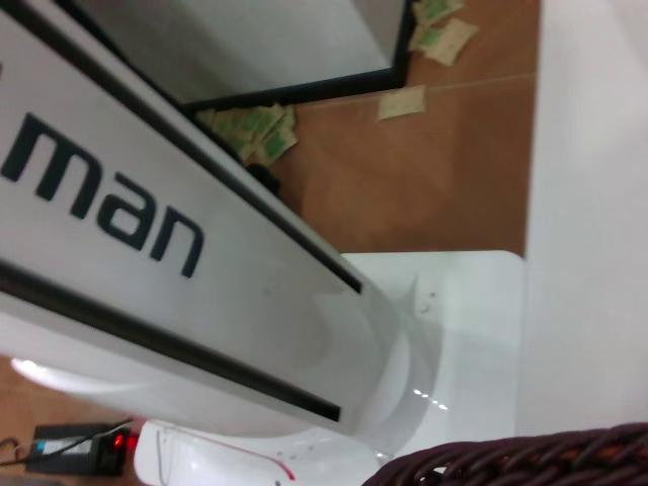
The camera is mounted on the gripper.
Camera-to-spot at pixel (551,194) range? Round it.
About 0.30 m
The spot at pixel (188,22) vs the spot at pixel (531,396): is the first one farther from the camera? Yes or no?
Yes
What's the 3D distance the spot at pixel (266,19) to the spot at pixel (188,22)? Round it.
About 0.17 m
what depth is the spot at pixel (266,19) at
Round it.
About 1.19 m
Distance of the spot at pixel (535,413) from the lens? Round it.
About 0.27 m
